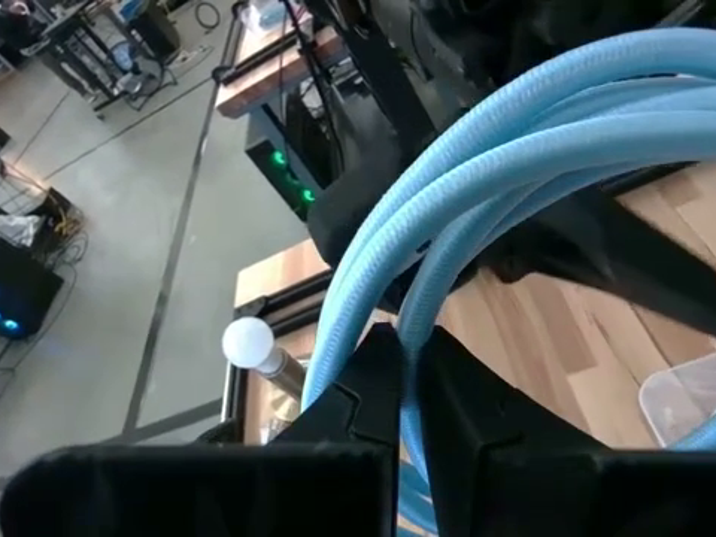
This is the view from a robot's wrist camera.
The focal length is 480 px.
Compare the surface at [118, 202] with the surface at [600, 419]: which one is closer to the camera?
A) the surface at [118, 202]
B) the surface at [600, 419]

B) the surface at [600, 419]

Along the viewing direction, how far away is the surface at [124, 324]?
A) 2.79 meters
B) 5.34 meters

A) 2.79 meters

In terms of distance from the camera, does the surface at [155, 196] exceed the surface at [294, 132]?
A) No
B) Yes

B) Yes

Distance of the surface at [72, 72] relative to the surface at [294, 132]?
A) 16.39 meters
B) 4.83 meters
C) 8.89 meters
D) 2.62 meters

B) 4.83 meters

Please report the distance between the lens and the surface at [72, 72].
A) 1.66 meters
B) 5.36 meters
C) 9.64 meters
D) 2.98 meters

B) 5.36 meters

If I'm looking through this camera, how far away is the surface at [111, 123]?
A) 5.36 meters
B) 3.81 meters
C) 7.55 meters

A) 5.36 meters

